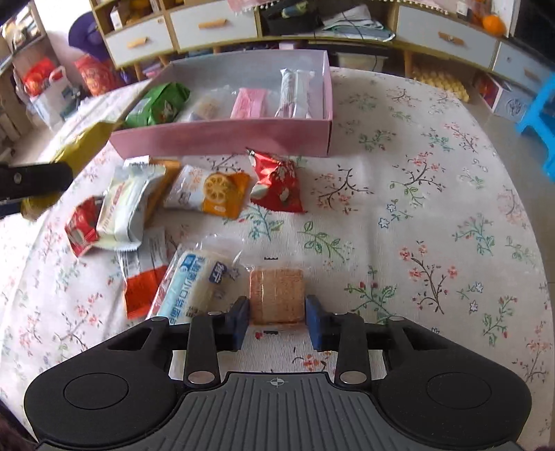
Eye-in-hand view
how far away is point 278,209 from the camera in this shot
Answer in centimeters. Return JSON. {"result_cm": 19.2}
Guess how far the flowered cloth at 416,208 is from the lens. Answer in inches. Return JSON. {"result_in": 8.0}
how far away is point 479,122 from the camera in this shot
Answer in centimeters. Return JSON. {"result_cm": 74.7}
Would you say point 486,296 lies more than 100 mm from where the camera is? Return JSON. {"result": true}
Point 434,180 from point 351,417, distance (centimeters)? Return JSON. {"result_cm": 24.2}
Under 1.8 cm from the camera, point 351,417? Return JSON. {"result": false}
